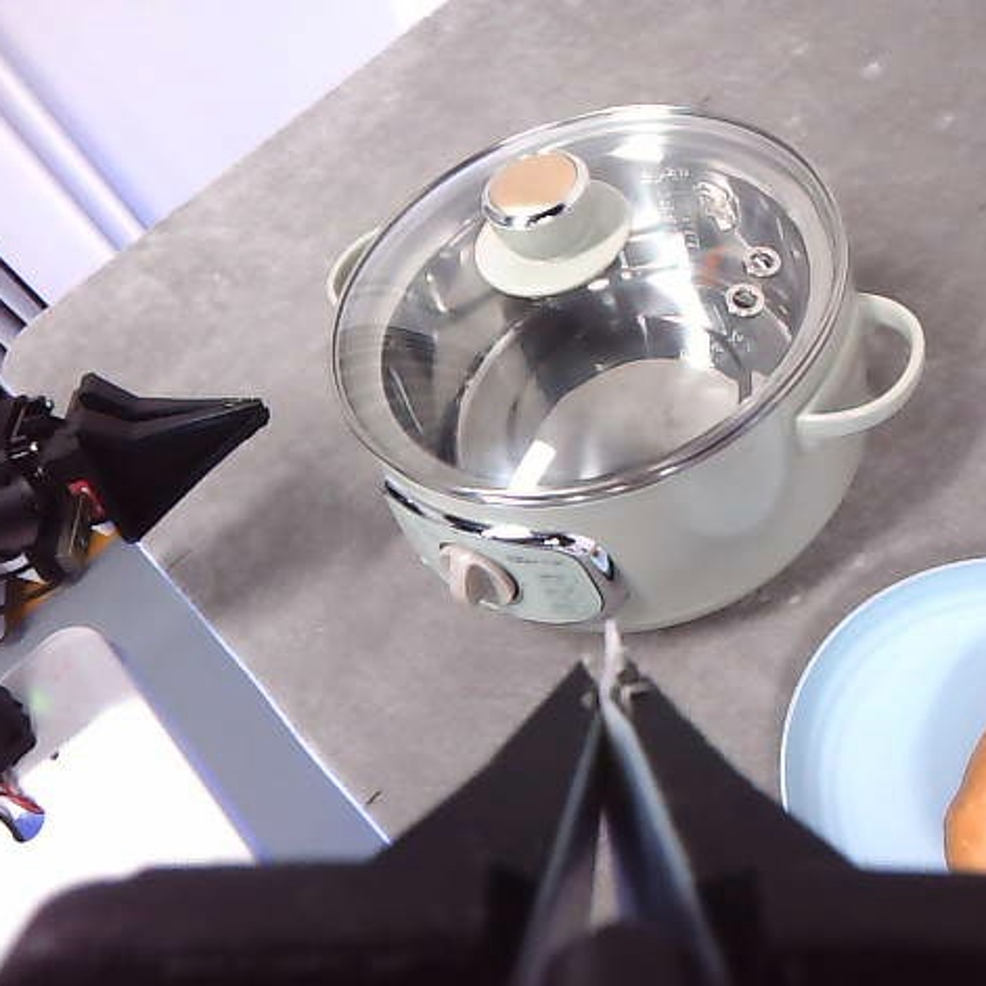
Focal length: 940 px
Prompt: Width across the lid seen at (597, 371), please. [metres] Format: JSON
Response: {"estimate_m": 0.233}

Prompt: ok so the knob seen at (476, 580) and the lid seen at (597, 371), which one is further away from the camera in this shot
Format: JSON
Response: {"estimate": "lid"}

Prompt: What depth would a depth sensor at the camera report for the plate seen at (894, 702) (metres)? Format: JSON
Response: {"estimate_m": 0.419}

